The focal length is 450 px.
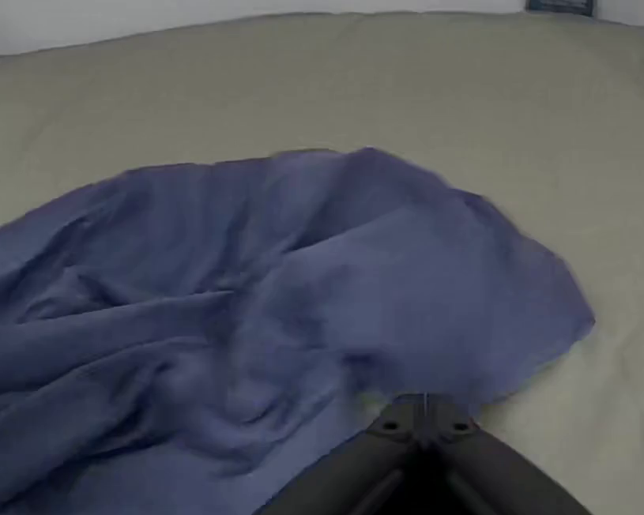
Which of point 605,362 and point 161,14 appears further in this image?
point 161,14

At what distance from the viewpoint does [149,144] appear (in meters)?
0.477

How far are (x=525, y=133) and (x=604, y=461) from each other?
33.6 centimetres

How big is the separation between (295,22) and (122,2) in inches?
19.37

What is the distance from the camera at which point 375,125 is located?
0.455 metres

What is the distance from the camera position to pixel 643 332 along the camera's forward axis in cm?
23.5

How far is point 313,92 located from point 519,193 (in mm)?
304

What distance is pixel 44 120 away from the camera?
1.909ft

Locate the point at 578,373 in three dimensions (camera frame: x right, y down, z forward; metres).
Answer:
(0.145, 0.072, 0.228)

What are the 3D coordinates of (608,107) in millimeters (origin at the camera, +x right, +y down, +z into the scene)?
(340, -179, 441)

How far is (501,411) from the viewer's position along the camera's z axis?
8.78 inches

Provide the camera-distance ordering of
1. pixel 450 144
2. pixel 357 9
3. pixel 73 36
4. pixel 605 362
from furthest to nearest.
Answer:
pixel 73 36, pixel 357 9, pixel 450 144, pixel 605 362

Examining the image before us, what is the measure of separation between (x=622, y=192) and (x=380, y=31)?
56.2 centimetres

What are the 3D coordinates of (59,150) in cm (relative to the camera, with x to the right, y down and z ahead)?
(-33.4, -11.9, 50.1)

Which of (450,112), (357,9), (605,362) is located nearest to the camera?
(605,362)

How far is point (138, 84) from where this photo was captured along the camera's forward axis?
2.095 ft

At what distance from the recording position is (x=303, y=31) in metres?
0.760

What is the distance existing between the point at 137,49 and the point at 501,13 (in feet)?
2.505

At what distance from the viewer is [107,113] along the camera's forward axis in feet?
1.848

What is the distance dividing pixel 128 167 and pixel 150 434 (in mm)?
311

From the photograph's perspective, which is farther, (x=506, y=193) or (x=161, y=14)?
(x=161, y=14)

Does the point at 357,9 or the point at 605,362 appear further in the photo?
the point at 357,9

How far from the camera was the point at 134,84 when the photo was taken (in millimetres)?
639
